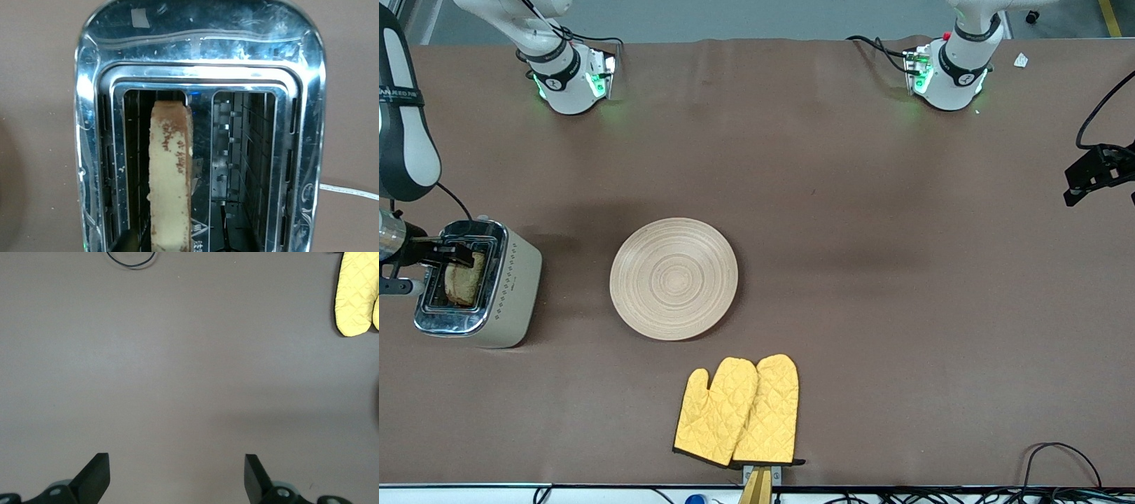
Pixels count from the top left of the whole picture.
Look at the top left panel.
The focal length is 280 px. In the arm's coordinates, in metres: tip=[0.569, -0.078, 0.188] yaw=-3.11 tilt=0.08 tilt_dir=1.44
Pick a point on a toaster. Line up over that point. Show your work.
Toaster: at (198, 24)
Spot straight below the gripper: (188, 240)
Offset right in the image: about 0.008 m
Offset up in the image: about 0.123 m
Image right, in the arm's axes = (cos(yaw), sin(yaw)) = (cos(-3.11), sin(-3.11)) = (-1.000, -0.032)
Image up, in the arm's axes = (-sin(yaw), cos(yaw)) = (0.032, -1.000)
Move = offset right * image right + offset up * image up = 0.008 * (-1.000, -0.032) + 0.123 * (0.032, -1.000) = (-0.004, -0.123) m
New position = tip + move = (0.569, -0.078) + (-0.004, -0.123) = (0.565, -0.201) m
Distance to move = sqrt((-0.004)^2 + (-0.123)^2) = 0.123 m
Lined up before the move (within 0.02 m)? 0.123 >= 0.02, so no
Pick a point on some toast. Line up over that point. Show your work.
Toast: at (171, 196)
Spot straight below the gripper: (188, 240)
Offset right in the image: about -0.005 m
Offset up in the image: about 0.040 m
Image right, in the arm's axes = (cos(yaw), sin(yaw)) = (cos(-3.11), sin(-3.11)) = (-1.000, -0.032)
Image up, in the arm's axes = (-sin(yaw), cos(yaw)) = (0.032, -1.000)
Move = offset right * image right + offset up * image up = -0.005 * (-1.000, -0.032) + 0.040 * (0.032, -1.000) = (0.006, -0.040) m
New position = tip + move = (0.569, -0.078) + (0.006, -0.040) = (0.575, -0.118) m
Distance to move = sqrt(0.006^2 + (-0.040)^2) = 0.040 m
Lined up before the move (within 0.02 m)? 0.040 >= 0.02, so no
